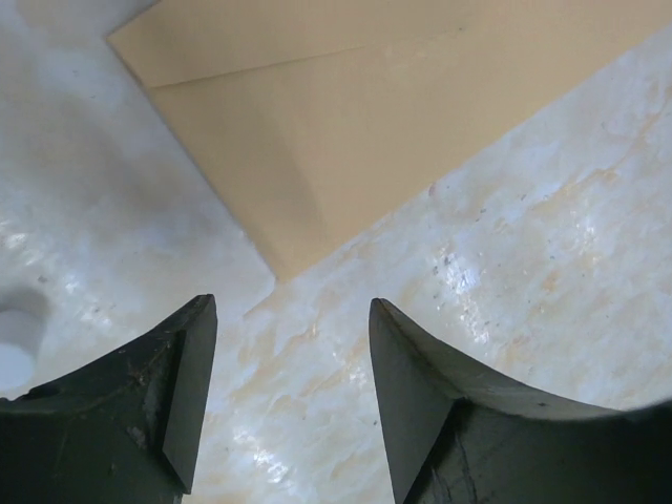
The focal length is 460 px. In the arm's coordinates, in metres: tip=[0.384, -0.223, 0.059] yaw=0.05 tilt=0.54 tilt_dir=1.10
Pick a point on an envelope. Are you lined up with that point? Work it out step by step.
Envelope: pixel (327, 99)
Going straight down, the gripper lands at: (260, 260)
Error right in the picture ≈ 0.025 m
Error up in the picture ≈ 0.063 m
Picture right, in the arm's axes = (cos(yaw), sin(yaw)) = (cos(0.05), sin(0.05)) = (0.999, 0.050)
Picture up, in the arm's axes = (-sin(yaw), cos(yaw)) = (-0.050, 0.999)
Move = error right × picture right + error up × picture up = 0.025 × (0.999, 0.050) + 0.063 × (-0.050, 0.999) = (0.022, 0.064) m
Goal = tip + move = (0.384, -0.223) + (0.022, 0.064) = (0.406, -0.159) m
Distance to move = √(0.022² + 0.064²) = 0.068 m
Lined up (within 0.02 m)? 0.068 ≥ 0.02, so no
